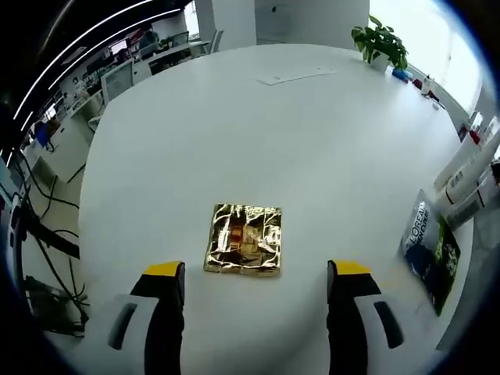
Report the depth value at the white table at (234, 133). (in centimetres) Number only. 21.7
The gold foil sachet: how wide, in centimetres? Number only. 6.3
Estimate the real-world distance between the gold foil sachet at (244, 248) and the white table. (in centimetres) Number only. 15.2
